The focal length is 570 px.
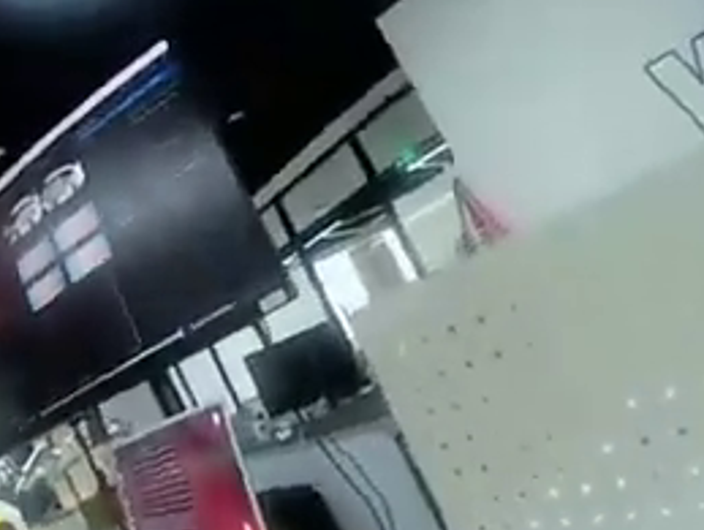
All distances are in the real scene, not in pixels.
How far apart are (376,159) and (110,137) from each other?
379.2 centimetres

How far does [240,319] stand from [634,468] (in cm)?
43.2

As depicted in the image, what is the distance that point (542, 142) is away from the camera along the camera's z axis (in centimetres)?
272.8

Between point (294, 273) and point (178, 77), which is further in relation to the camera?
point (294, 273)

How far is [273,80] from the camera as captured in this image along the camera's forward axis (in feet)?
11.224

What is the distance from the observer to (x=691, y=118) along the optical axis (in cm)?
226.5

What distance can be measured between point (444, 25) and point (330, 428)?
7.100ft

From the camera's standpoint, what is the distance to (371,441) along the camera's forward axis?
2488 millimetres

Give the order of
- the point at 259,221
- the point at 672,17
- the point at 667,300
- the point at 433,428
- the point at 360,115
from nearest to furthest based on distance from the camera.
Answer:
the point at 667,300, the point at 433,428, the point at 259,221, the point at 672,17, the point at 360,115

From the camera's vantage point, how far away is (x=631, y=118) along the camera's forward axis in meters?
2.452

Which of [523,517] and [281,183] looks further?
[281,183]

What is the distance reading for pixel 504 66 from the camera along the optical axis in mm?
2762

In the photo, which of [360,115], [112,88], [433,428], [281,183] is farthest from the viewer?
[281,183]

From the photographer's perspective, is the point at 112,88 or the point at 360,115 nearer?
the point at 112,88

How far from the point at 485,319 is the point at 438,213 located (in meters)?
3.839

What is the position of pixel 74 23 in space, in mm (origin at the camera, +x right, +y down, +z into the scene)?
(-1184, -1093, 2162)

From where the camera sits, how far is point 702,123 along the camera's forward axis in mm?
2233

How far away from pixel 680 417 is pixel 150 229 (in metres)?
0.565

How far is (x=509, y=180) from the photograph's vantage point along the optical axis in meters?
2.864

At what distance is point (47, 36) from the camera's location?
2149 mm

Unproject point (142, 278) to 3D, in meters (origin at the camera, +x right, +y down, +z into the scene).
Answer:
(-0.243, 0.013, 0.643)

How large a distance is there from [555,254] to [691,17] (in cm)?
260.7

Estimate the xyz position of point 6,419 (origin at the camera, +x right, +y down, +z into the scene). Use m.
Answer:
(-0.500, 0.217, 0.708)
